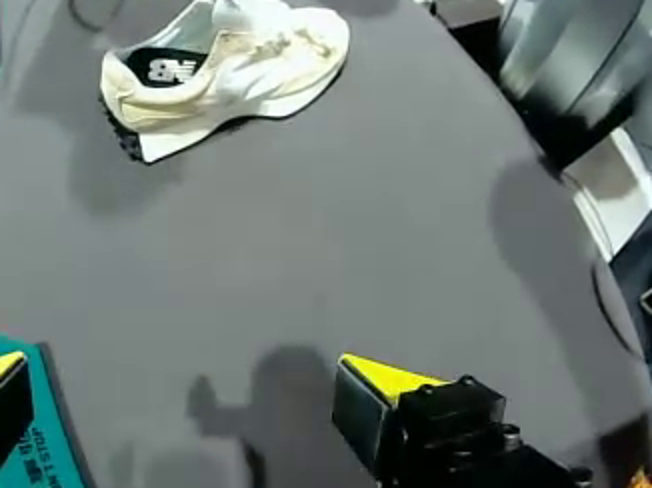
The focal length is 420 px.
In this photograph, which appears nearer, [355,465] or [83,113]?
[355,465]

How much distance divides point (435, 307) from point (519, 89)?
2.045ft

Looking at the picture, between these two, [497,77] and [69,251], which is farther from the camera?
[497,77]

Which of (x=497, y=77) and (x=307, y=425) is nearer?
(x=307, y=425)

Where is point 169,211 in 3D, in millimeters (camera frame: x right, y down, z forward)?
(-151, -32, 390)

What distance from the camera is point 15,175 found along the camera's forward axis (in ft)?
1.217

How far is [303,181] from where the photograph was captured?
0.424 metres

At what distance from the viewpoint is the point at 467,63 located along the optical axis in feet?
1.736

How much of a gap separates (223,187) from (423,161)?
8.65 inches

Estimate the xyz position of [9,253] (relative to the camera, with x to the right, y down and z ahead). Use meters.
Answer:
(-0.317, 0.015, 0.342)

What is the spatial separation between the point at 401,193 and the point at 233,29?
0.760ft

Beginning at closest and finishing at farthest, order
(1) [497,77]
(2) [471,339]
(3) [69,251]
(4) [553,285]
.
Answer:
(3) [69,251], (2) [471,339], (4) [553,285], (1) [497,77]

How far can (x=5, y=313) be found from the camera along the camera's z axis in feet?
1.058

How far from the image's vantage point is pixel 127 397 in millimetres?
325

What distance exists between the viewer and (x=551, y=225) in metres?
0.461

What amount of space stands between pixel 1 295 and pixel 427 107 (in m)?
0.519

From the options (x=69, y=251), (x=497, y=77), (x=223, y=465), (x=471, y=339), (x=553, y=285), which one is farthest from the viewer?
(x=497, y=77)

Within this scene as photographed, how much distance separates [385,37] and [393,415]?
536 millimetres

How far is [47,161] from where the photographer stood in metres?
0.384

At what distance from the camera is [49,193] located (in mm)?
373

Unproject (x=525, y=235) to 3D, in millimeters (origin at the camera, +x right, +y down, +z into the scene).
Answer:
(232, -6, 449)

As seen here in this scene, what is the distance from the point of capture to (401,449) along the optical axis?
0.083m

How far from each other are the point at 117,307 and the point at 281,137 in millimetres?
241
